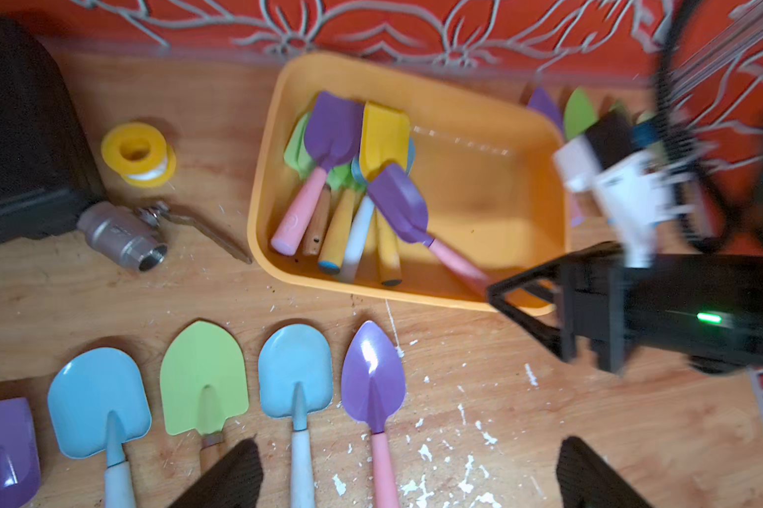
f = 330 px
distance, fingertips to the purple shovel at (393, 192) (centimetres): 33.3
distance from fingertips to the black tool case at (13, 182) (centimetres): 39.5
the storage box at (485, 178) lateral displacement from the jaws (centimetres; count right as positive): +11.2
